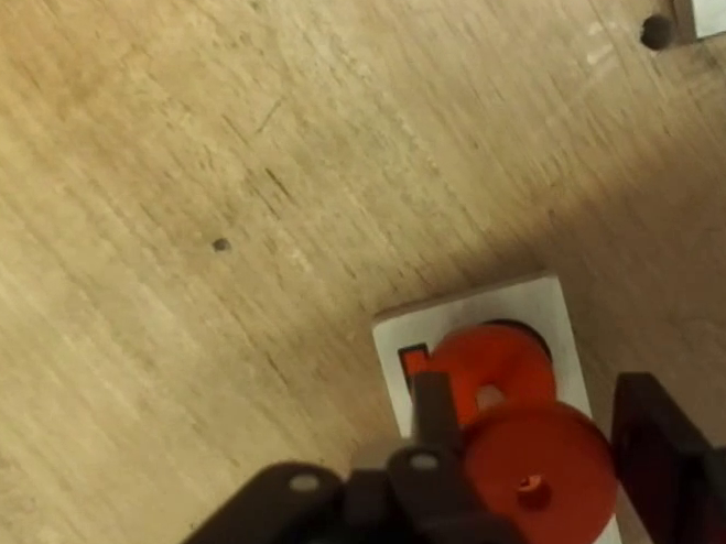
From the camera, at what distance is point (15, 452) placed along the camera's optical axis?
0.24m

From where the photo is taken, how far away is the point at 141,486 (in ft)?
0.80

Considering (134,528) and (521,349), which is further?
(134,528)

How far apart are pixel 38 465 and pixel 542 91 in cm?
18.3

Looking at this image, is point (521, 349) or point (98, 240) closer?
point (521, 349)

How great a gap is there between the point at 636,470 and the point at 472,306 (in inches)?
3.25

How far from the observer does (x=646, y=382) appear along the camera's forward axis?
15.5 cm

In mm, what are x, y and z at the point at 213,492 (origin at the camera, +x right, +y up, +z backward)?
(-45, -67, -243)

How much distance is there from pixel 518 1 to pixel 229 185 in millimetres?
93

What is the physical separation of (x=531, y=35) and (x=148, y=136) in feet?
0.35

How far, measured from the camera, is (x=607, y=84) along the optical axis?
0.22 meters

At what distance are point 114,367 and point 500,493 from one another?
13.1 cm

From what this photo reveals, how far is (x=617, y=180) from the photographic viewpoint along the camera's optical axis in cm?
22.5

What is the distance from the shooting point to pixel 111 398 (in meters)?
0.24

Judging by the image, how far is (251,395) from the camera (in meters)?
0.24

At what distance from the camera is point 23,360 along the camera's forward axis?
0.784 ft

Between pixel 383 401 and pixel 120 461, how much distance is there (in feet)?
0.27

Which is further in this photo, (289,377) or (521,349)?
(289,377)

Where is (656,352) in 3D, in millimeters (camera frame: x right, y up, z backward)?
(86, -24, -232)

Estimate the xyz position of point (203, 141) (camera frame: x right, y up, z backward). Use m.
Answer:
(-0.044, 0.036, -0.228)

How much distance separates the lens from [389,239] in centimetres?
23.0
